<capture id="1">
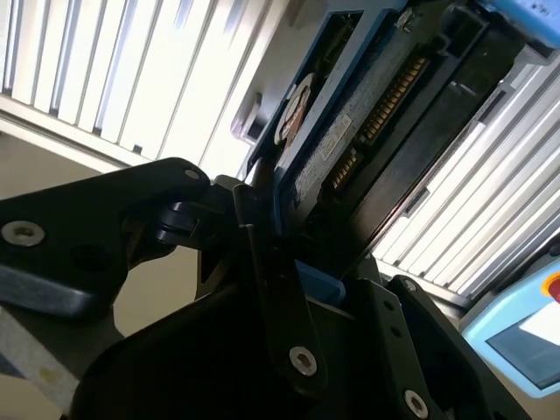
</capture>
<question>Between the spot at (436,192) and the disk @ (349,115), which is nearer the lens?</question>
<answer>the disk @ (349,115)</answer>
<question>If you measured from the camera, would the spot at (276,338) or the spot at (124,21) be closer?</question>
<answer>the spot at (276,338)</answer>
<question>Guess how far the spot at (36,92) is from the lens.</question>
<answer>313 mm</answer>
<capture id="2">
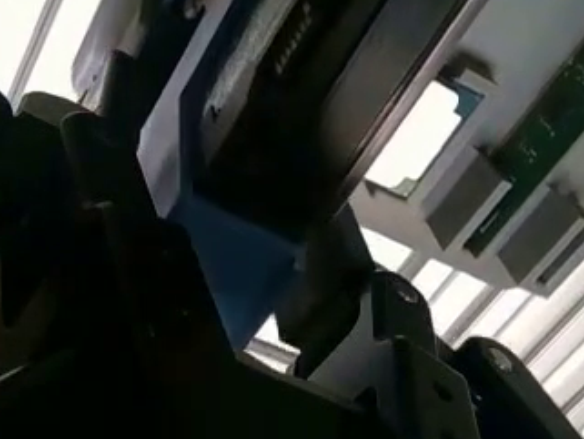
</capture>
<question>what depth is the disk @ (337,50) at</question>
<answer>97 mm</answer>
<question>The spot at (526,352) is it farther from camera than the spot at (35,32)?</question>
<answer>yes</answer>
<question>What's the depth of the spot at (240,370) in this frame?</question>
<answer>79 mm</answer>
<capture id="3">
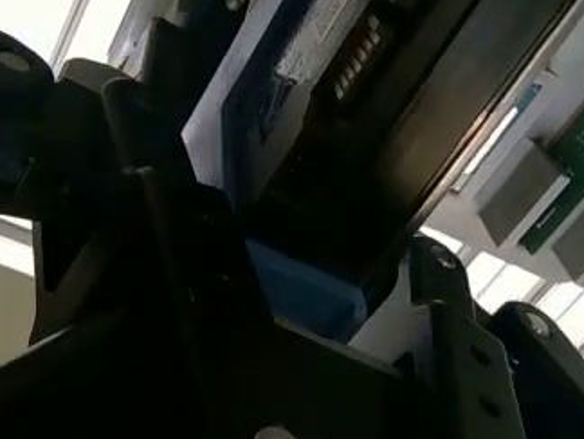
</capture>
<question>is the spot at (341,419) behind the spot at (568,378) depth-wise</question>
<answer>no</answer>
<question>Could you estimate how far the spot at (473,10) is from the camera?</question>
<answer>81 mm</answer>
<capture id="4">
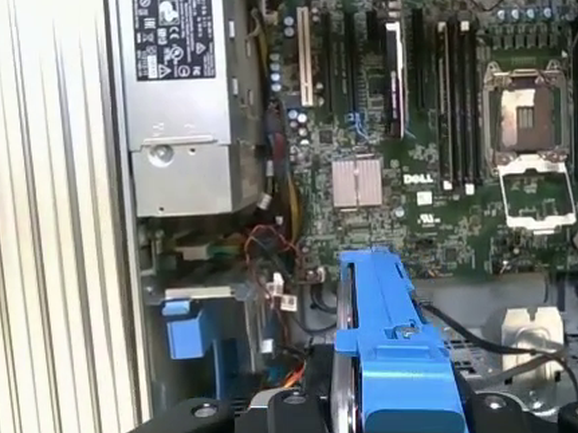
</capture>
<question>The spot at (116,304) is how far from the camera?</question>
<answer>534 mm</answer>
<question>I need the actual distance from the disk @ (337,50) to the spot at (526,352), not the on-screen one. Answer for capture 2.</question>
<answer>291 mm</answer>
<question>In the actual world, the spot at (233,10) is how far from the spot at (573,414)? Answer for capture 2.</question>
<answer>331 mm</answer>
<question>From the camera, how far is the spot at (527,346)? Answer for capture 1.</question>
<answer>440 mm</answer>
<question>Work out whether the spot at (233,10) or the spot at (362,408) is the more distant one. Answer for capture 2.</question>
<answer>the spot at (233,10)</answer>
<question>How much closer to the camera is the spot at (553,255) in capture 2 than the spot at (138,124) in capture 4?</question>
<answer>57 mm</answer>
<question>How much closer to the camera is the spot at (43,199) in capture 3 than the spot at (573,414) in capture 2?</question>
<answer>286 mm</answer>
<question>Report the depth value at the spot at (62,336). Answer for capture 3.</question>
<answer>74 mm</answer>
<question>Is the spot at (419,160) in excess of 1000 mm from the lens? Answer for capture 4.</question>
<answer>no</answer>
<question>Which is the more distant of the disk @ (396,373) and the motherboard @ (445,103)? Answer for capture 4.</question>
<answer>the motherboard</answer>
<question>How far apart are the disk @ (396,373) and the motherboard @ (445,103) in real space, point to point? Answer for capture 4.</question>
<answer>402 mm</answer>
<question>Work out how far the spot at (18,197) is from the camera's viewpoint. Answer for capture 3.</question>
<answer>95 mm</answer>
